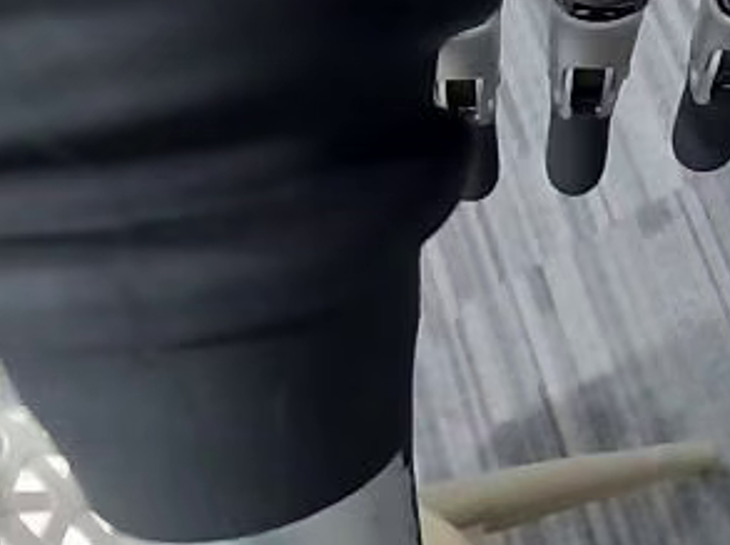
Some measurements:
What depth would a depth sensor at the camera report for the spot at 639,429? Report lengths in centimeters.

59.8

Seen from the camera, which is farther off, the spot at 302,212 or the spot at 726,83?

spot at 726,83

Between the spot at 726,83 and the spot at 693,496, what's the distance? Report lengths in centimeters.

50.1

Which object has the greater depth, the spot at 564,180 or the spot at 693,496?

spot at 693,496

